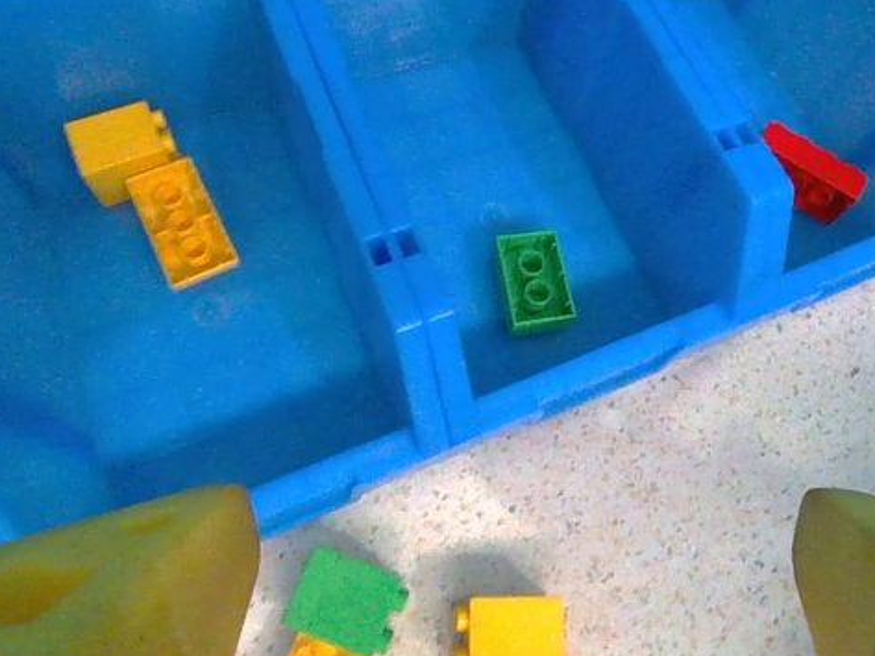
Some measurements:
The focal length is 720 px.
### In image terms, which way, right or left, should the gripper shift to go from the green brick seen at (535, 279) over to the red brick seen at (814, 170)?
right

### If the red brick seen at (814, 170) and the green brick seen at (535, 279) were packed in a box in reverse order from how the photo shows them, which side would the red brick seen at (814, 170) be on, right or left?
left

